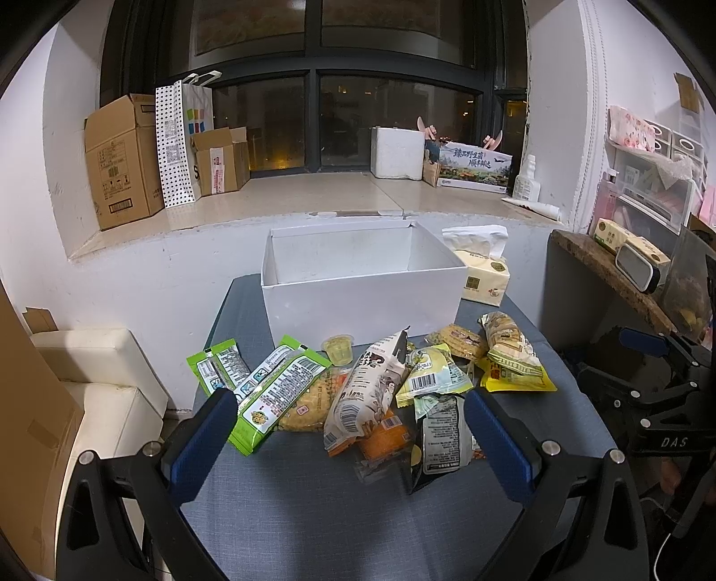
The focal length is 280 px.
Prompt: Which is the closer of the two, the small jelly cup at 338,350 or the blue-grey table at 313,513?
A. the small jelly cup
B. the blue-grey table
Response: B

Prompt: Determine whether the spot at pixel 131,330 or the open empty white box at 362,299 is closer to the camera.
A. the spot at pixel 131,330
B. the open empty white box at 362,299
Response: B

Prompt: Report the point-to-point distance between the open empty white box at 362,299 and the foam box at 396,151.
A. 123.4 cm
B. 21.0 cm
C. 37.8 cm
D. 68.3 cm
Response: D

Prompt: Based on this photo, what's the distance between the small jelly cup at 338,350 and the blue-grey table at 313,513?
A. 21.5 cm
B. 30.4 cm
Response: A

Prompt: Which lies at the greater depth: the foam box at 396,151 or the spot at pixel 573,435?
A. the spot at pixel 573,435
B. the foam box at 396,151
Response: B

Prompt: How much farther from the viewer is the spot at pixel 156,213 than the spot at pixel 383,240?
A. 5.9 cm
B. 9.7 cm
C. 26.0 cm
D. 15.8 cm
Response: B

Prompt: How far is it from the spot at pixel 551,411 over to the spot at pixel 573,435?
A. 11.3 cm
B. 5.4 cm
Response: B

